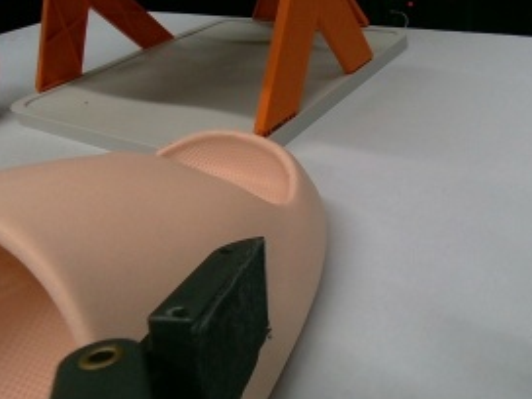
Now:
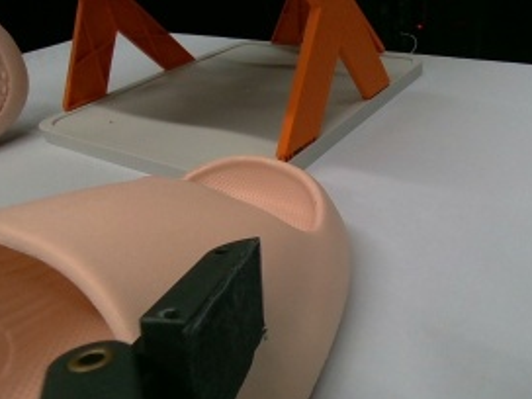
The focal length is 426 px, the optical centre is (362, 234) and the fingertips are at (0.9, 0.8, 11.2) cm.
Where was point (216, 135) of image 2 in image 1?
[193, 114]
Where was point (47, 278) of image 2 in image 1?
[4, 257]
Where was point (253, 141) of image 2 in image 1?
[231, 118]
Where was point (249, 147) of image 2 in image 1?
[226, 124]
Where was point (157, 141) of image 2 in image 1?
[133, 121]
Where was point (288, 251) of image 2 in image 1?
[260, 225]
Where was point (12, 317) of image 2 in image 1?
out of view
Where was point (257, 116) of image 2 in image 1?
[236, 93]
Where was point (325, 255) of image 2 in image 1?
[299, 229]
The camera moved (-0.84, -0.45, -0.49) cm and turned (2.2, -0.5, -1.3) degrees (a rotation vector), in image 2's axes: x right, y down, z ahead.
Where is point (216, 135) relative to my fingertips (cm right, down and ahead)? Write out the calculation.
Match in image 1: (193, 114)
Lens distortion: small
With the camera's turn undone = (193, 114) rotated by (-2.2, 0.5, 1.3) degrees = (202, 128)
Parallax in x = 202 - 216 = -14 px
Pixels from centre = 202 - 362 = -160 px
Depth = (focal length * move right - pixels from centre * move ahead) / parallax = (426 * (-0.84) - (-160) * (-0.49)) / (-14) = (-357.84 - 78.4) / (-14) = -436.24 / (-14) = 31.2 cm
Right of the camera = (x - centre x) * depth / focal length = (216 - 362) * 31.2 / 426 = -10.7 cm
Down from the camera = (y - centre y) * depth / focal length = (135 - 234) * 31.2 / 426 = -7.3 cm
Offset = (right, down, depth) - fingertips = (-10.7, -7.3, 31.2) - (0.9, 0.8, 11.2) = (-11.6, -8.1, 20.0) cm
Is that point where the fingertips would close? no
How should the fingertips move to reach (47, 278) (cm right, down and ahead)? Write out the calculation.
Match in image 1: (4, 257)
Lens distortion: small
With the camera's turn undone = (4, 257) rotated by (-2.2, 0.5, 1.3) degrees = (9, 265)
Parallax in x = 9 - 47 = -38 px
Pixels from centre = 9 - 362 = -353 px
Depth = (focal length * move right - pixels from centre * move ahead) / parallax = (426 * (-0.84) - (-353) * (-0.49)) / (-38) = (-357.84 - 172.97) / (-38) = -530.81 / (-38) = 14.0 cm
Right of the camera ~ -10.5 cm
Down from the camera ~ 1.5 cm
Offset = (right, down, depth) - fingertips = (-10.5, 1.5, 14.0) - (0.9, 0.8, 11.2) = (-11.4, 0.7, 2.8) cm
Is that point where the fingertips would close? no
